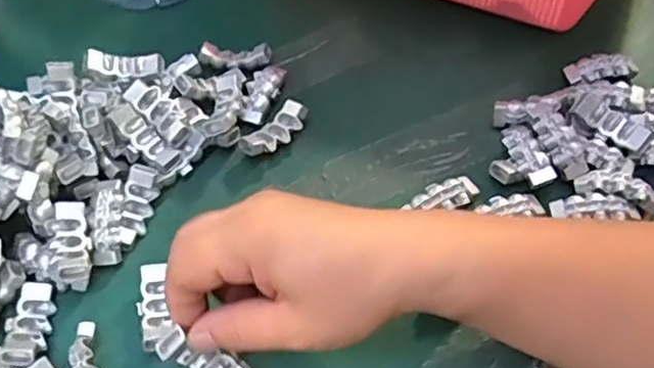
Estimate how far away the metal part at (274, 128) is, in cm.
39.5
